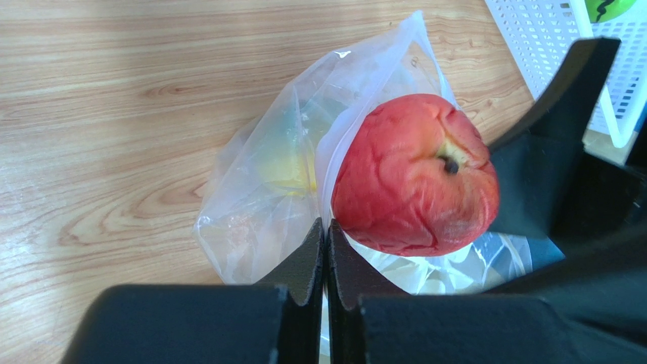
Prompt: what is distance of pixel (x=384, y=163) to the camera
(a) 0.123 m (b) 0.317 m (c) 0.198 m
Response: a

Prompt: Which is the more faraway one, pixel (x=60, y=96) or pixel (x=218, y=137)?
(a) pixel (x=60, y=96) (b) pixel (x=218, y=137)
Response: b

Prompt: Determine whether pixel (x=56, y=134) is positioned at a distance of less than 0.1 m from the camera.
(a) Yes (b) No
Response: b

